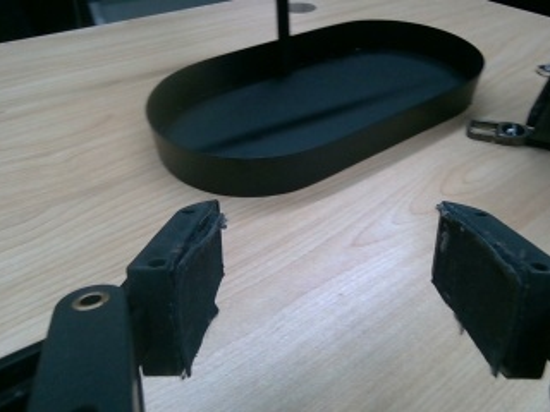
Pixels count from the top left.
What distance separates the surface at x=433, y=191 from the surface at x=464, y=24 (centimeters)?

34.3

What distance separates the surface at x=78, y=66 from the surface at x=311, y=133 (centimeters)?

27.2

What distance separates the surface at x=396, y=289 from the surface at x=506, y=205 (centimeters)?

10.2

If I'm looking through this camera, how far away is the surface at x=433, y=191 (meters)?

0.236

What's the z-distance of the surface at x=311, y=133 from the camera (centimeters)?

28.6

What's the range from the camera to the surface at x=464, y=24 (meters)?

0.458

